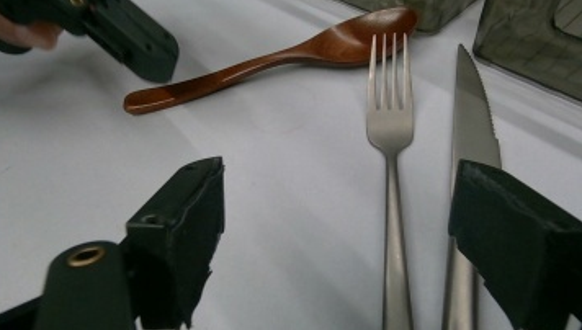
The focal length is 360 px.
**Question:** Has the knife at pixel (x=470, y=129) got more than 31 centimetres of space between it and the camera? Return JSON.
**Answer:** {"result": false}

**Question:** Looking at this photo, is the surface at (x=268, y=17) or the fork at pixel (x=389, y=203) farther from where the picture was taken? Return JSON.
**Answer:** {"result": "surface at (x=268, y=17)"}

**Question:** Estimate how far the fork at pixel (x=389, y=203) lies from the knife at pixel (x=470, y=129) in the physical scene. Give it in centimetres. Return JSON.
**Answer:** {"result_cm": 5.6}

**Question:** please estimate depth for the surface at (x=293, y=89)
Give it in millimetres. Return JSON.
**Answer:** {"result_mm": 209}

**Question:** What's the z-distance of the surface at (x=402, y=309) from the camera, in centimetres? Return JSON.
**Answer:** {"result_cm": 12.8}

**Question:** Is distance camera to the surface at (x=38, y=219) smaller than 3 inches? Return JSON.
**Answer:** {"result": false}

